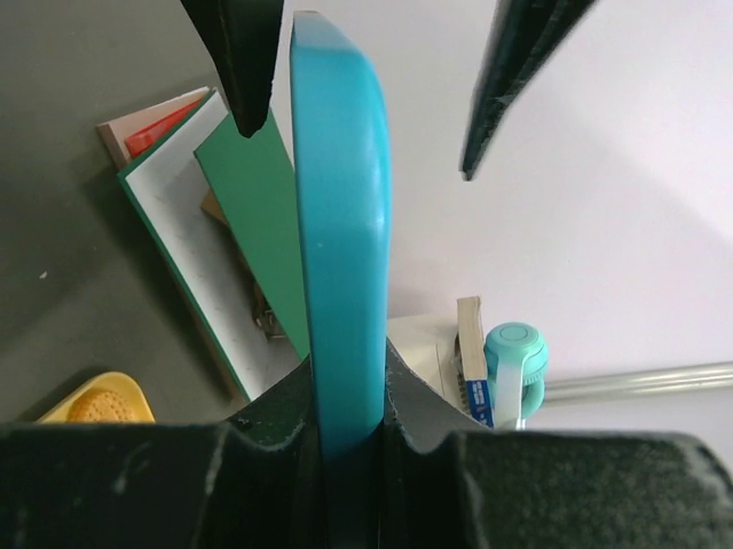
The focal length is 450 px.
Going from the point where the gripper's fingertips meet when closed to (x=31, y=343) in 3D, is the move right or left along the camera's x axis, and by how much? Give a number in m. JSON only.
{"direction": "left", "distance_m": 0.206}

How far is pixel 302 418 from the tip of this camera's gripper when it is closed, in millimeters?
71

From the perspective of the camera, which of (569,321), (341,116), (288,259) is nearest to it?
(341,116)

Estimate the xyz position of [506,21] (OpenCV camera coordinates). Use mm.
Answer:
(36, -65, 113)

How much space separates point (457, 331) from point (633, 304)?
1.233 feet

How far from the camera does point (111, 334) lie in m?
0.343

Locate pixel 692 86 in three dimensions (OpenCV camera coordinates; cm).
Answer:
(42.8, -25.3, 58.2)

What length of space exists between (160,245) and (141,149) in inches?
3.46

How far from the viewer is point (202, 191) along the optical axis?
44.0 cm

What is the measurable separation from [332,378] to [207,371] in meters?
0.428

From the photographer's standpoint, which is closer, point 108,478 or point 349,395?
point 108,478

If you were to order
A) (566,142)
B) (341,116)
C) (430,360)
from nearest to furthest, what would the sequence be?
(341,116), (430,360), (566,142)

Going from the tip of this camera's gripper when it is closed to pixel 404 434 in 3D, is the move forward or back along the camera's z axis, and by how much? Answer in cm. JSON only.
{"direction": "back", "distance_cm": 8.0}

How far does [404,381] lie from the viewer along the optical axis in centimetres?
9.8

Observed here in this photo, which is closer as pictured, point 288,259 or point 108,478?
point 108,478

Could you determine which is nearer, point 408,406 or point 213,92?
point 408,406

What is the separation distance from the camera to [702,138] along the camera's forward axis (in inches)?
24.15

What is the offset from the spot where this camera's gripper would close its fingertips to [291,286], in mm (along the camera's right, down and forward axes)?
(-73, -12, 311)

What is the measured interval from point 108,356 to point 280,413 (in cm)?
31.6

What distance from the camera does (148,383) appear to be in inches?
14.77

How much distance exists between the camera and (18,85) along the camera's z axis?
11.76 inches

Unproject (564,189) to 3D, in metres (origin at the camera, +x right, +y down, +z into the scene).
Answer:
(0.290, -0.131, 0.655)

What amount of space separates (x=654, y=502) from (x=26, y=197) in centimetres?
36.3

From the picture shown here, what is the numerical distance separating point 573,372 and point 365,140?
0.859 m

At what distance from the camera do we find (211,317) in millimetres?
409

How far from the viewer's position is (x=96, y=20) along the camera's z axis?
383 mm

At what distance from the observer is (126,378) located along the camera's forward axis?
0.334 m
